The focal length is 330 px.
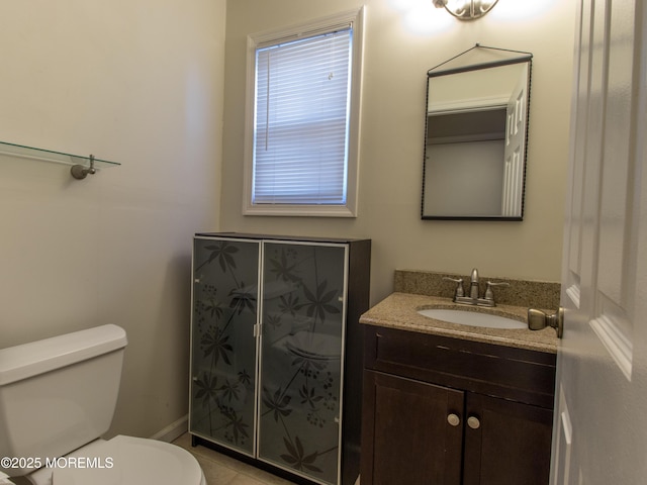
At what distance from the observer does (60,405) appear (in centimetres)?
118

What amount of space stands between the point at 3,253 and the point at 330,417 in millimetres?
1484

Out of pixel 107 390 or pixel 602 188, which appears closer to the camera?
pixel 602 188

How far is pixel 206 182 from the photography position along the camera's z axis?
2111mm

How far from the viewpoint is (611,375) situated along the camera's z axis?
392mm

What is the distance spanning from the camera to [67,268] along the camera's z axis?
1419 millimetres

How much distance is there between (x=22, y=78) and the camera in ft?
4.10

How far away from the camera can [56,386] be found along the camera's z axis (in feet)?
3.84

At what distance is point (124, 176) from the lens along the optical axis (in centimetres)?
162

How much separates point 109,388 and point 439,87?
2017mm

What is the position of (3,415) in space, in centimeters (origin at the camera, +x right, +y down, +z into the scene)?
(-101, 55, 105)

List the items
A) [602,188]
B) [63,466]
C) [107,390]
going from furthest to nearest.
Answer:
[107,390] > [63,466] > [602,188]

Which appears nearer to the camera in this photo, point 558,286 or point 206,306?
point 558,286

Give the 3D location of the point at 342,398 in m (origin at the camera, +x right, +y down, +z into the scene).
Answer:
(0.09, 0.72, 1.52)

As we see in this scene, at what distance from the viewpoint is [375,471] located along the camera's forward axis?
127 cm

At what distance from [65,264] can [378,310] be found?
1.34m

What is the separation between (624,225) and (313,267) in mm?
1314

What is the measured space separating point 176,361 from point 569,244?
200 centimetres

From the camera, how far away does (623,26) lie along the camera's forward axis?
0.41 metres

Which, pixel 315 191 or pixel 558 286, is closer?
pixel 558 286

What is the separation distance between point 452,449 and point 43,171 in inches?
73.4

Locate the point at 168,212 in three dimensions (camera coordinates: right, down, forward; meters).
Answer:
(-0.87, -0.17, 1.85)

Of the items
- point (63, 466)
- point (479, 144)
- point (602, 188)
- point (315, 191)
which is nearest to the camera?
point (602, 188)
